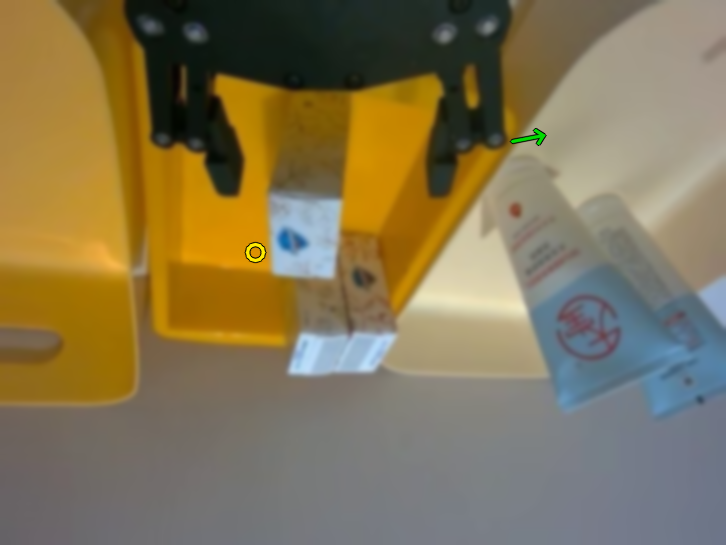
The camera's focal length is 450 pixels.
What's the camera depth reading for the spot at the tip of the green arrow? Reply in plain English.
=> Around 12.7 in.
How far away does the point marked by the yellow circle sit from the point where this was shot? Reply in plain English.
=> Depth: 15.1 in.
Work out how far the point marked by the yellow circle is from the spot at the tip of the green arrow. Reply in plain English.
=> About 9.7 in apart.
